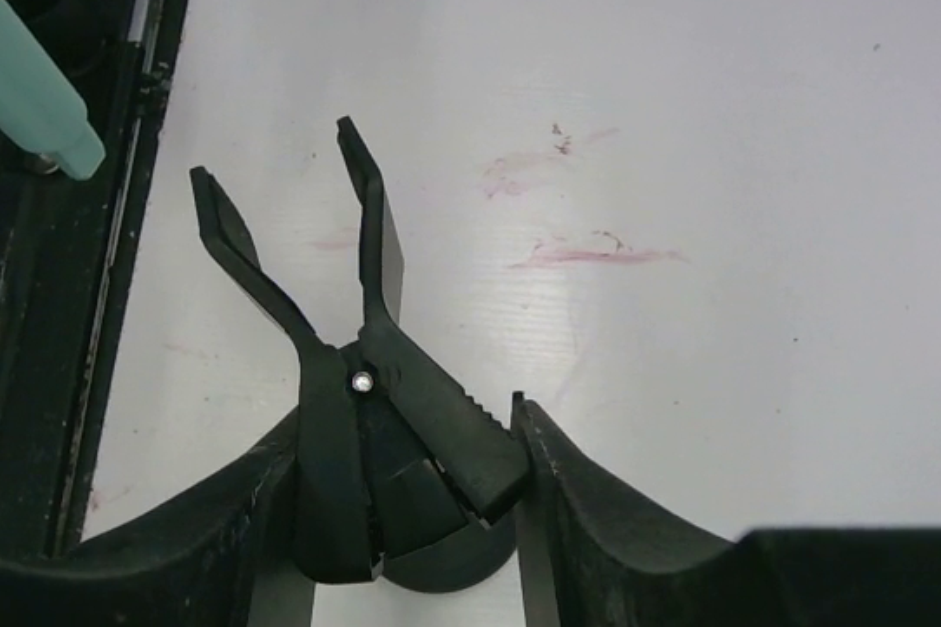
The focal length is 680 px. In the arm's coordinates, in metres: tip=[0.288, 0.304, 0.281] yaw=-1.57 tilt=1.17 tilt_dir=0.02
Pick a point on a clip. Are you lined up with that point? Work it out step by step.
Clip: at (367, 409)
Spot straight below the gripper: (421, 415)
Error right in the picture: about -0.009 m
Error up in the picture: about -0.003 m
Picture right, in the arm's axes = (cos(yaw), sin(yaw)) = (cos(-1.57), sin(-1.57)) = (0.001, -1.000)
Picture up, in the arm's axes = (-sin(yaw), cos(yaw)) = (1.000, 0.001)
Move = error right * picture right + error up * picture up = -0.009 * (0.001, -1.000) + (-0.003) * (1.000, 0.001) = (-0.003, 0.009) m
Goal = tip + move = (0.288, 0.304) + (-0.003, 0.009) = (0.285, 0.313) m
Length of the move = sqrt((-0.003)^2 + 0.009^2) = 0.009 m
Lined up (within 0.02 m)? 0.009 < 0.02, so yes
